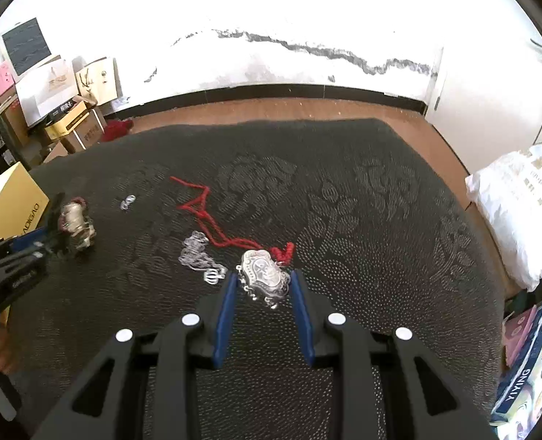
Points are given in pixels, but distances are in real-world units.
the spot at (198,209) distance from the spot at (178,73):
143.5cm
farther one between the spot at (212,65) and the spot at (94,263):
The spot at (212,65)
the spot at (114,216) distance from lens:
23.0cm
camera-to-spot at (176,275) distance:
18.5cm
the spot at (198,209) camera depth:
22.8cm
the spot at (178,73) z-depth:
115.1cm
the spot at (226,219) distance to camera:
21.9cm
